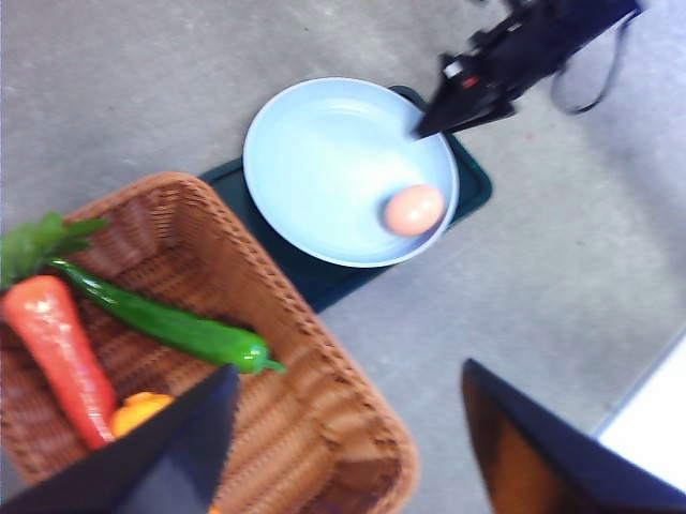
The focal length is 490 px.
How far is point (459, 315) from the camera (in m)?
0.45
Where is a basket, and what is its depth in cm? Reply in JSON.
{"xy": [322, 374], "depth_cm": 35.5}
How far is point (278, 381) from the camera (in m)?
0.38
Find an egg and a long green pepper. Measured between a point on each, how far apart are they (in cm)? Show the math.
Egg: at (413, 209), depth ≈ 44.5 cm
Long green pepper: at (170, 327), depth ≈ 35.9 cm
Gap in the image plane ≈ 21.1 cm
Depth gap = 44.5 - 35.9 = 8.6 cm
Total distance = sqrt(gap in the image plane^2 + depth gap^2) = sqrt(21.1^2 + 8.6^2) = 22.8 cm
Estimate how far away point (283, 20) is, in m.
0.55
